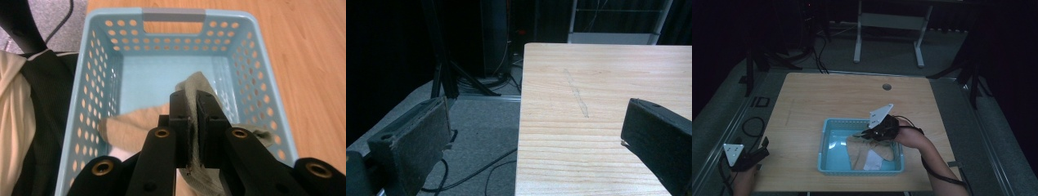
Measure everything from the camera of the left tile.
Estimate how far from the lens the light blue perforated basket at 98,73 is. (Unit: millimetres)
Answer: 222 millimetres from the camera.
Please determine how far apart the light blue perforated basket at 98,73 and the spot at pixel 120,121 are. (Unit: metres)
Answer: Somewhere around 0.066 metres.
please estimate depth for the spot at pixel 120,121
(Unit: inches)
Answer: Somewhere near 8.4 inches.
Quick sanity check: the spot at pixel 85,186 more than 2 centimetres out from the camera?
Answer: yep
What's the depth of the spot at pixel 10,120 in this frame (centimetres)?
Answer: It's 22.5 centimetres away.
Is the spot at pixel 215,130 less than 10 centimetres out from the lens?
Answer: yep
